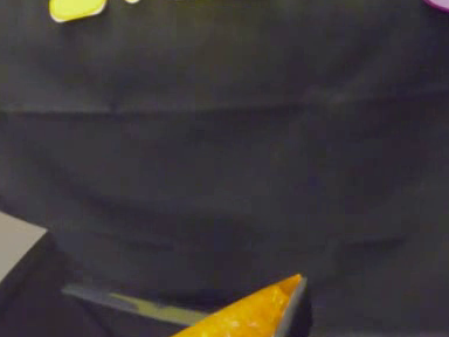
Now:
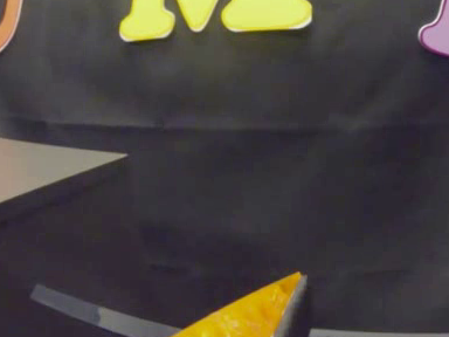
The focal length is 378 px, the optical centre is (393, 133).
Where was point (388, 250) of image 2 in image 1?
[382, 235]
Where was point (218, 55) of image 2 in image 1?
[164, 28]
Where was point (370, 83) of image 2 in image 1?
[355, 52]
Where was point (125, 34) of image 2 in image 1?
[56, 14]
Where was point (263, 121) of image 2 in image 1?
[227, 101]
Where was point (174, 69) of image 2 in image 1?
[116, 47]
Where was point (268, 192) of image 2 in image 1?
[244, 179]
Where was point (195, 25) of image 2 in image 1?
out of view
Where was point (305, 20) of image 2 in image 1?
out of view
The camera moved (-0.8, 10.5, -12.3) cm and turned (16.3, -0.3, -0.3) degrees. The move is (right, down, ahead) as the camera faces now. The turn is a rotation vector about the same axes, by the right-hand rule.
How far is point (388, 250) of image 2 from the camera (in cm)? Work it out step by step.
Same point in image 1: (382, 235)
Lens distortion: too large to triangulate
Depth ≈ 62.7 cm
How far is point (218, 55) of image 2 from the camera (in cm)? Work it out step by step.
Same point in image 1: (164, 28)
Lens distortion: too large to triangulate
Depth ≈ 55.5 cm
